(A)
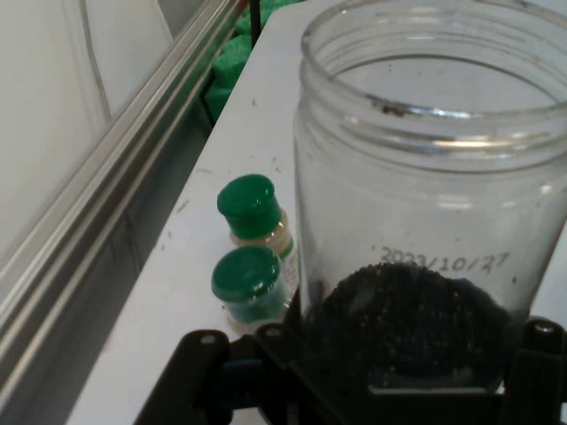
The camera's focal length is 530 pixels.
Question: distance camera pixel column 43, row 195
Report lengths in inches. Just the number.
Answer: 25.1

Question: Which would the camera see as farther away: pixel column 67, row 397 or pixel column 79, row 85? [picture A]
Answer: pixel column 79, row 85

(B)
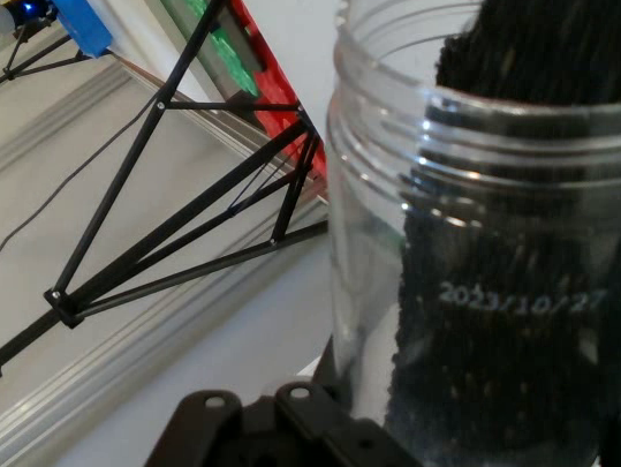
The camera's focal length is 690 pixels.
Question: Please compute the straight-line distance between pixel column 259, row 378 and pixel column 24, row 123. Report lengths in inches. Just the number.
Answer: 65.2

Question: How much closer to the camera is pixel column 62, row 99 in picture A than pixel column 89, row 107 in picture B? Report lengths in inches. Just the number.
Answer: 66.9

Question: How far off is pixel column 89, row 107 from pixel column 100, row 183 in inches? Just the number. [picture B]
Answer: 24.4

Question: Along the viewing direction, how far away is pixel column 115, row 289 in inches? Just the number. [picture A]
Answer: 28.6

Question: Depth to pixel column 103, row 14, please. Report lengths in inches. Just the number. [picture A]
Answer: 30.3

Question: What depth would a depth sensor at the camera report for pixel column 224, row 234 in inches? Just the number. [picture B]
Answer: 50.5

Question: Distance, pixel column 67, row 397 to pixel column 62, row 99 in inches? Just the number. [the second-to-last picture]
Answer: 14.4

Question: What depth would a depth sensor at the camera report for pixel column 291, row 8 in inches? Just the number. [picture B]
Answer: 25.6

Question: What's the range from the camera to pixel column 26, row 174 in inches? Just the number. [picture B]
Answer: 84.8

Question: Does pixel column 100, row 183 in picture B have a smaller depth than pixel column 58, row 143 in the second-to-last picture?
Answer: no

